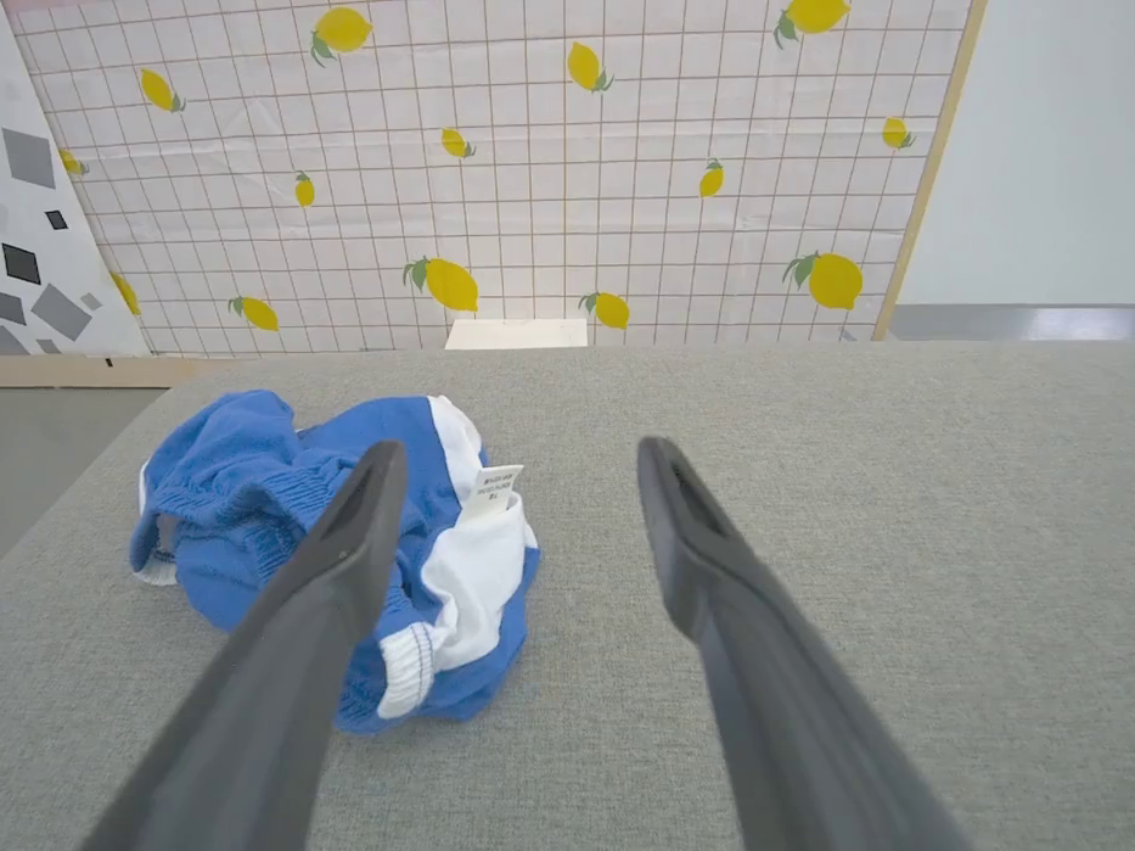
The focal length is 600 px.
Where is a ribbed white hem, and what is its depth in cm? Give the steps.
Pixel: (404, 650)
Edges: (405, 714), (408, 627)
Size in the image = sqrt((408 - 405)**2 + (714 - 627)**2) = 87 px
Real size ~ 2.8 cm
Depth = focal length * real size / size in the image = 600 * 2.8 / 87 = 19.3 cm
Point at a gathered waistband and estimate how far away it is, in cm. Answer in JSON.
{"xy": [258, 492], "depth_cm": 22.5}
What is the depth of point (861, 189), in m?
0.813
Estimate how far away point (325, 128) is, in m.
0.835
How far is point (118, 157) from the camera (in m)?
0.881
